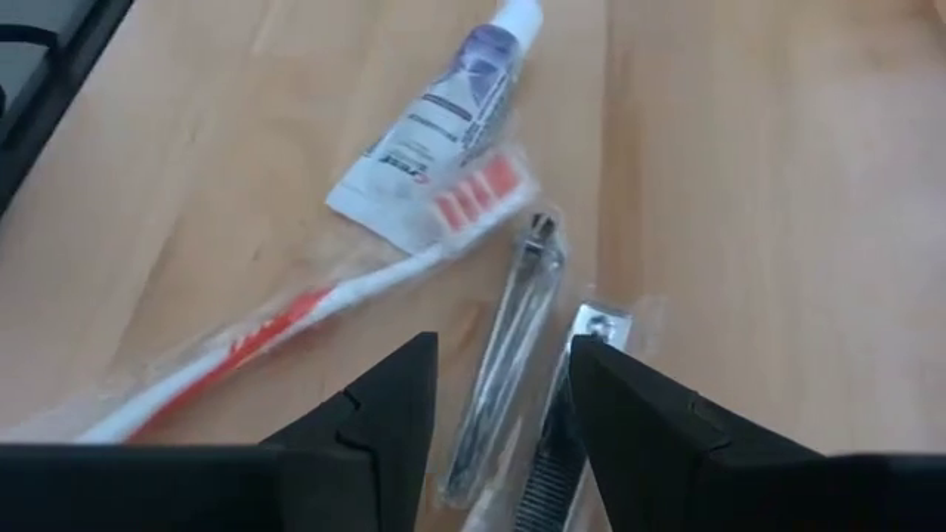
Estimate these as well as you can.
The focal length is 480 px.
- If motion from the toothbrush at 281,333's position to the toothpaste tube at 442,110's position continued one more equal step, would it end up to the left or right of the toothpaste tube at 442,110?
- right
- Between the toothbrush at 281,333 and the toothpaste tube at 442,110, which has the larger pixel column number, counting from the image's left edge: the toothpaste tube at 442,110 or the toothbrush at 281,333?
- the toothpaste tube
